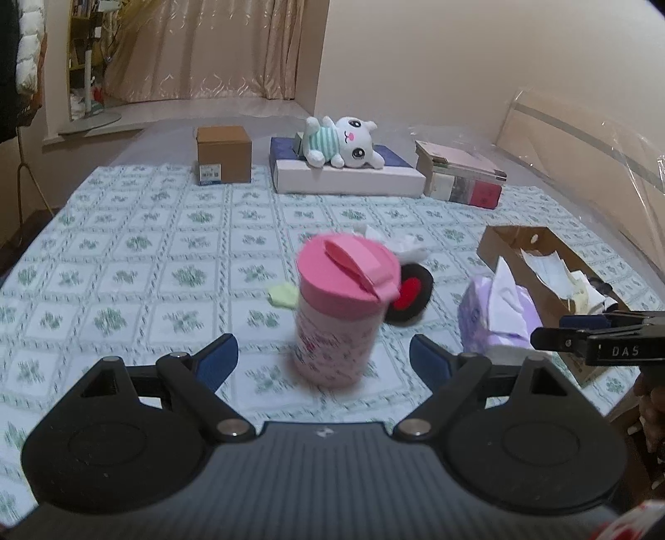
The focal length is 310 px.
(1) Would the spot at (427, 289) be more than 0.2 metres from the camera in this shot? (Y/N)
Solution: Y.
(2) Calculate the distance from the pink cup at (342, 310) to the spot at (220, 188). In m, please.
Solution: 0.510
(3) How far is the spot at (331, 370) beyond the pink cup at (342, 310) as seen from the camera in m?
Solution: 0.050
(4) depth of the spot at (220, 188)
In m, please.
Solution: 0.645
(5) Does the spot at (133, 44) appear closer to the camera than the spot at (465, 384) in this picture? (Y/N)
Solution: N.
(6) What distance separates the spot at (429, 136) from the camera in m?
Solution: 1.459
(7) camera to the spot at (76, 354) distance pls
In m, please.
Solution: 0.266
(8) Measure the straight-line distance from the spot at (76, 354) to the spot at (465, 384). In m, please.
Solution: 0.388
